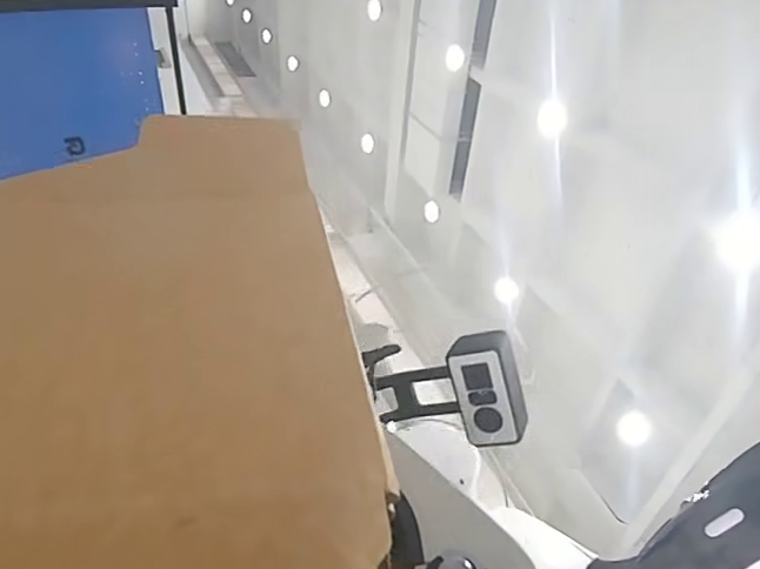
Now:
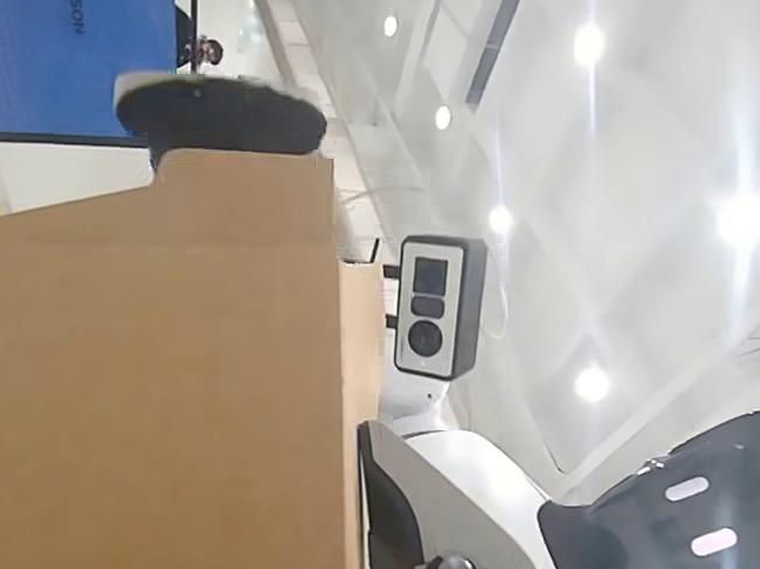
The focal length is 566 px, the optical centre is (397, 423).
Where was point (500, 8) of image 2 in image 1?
[463, 106]
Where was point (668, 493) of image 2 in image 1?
[707, 529]
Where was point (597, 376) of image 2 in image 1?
[636, 419]
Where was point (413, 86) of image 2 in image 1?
[399, 191]
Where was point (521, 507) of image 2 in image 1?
[566, 568]
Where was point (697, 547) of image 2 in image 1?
out of view
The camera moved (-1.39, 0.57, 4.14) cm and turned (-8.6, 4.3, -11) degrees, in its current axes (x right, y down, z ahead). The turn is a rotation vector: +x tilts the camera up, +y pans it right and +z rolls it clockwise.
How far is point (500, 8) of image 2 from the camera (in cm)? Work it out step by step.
Same point in image 1: (463, 106)
Lens distortion: too large to triangulate
Depth by eye ≈ 506.3 cm
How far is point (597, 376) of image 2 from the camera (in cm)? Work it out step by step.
Same point in image 1: (636, 419)
Lens distortion: small
Without the rotation = (636, 419) rotated by (8.6, -4.3, 11) degrees = (593, 376)
Disparity in x = 593 - 597 = -4 px, too small to triangulate
Depth by eye ≈ 507.0 cm
